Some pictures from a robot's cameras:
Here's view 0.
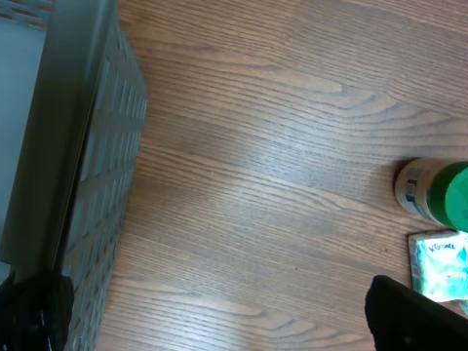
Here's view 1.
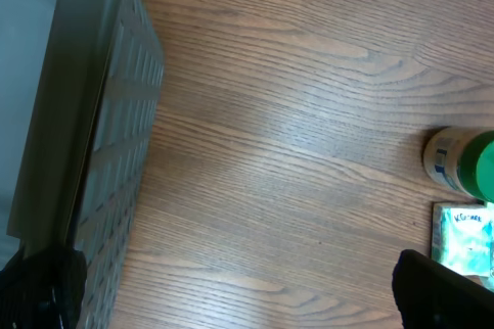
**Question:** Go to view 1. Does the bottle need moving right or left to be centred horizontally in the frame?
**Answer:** left

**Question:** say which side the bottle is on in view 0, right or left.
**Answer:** right

